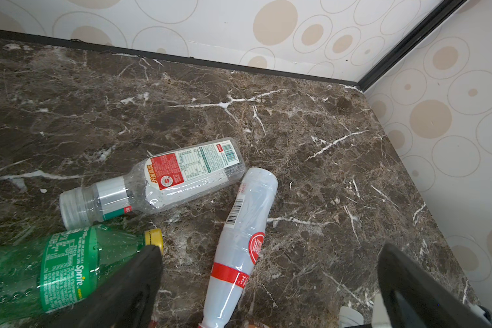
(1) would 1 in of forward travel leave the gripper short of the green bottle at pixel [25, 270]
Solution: Yes
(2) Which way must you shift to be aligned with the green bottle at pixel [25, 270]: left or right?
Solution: Left
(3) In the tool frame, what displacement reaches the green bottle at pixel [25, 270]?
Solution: 7.8 in left, 3.3 in down, 1.9 in forward
